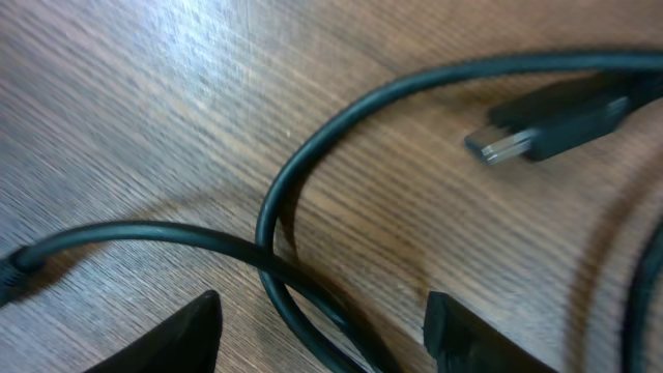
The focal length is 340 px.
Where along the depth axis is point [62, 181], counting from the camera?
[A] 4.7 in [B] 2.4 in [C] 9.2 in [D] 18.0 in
[A]
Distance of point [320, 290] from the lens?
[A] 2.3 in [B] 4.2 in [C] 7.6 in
[B]
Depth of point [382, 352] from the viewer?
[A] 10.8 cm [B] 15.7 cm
[A]
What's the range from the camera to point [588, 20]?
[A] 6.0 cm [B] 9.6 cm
[B]
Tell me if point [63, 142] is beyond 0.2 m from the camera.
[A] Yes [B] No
[B]
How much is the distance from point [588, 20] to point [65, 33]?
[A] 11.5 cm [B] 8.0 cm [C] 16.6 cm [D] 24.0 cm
[C]
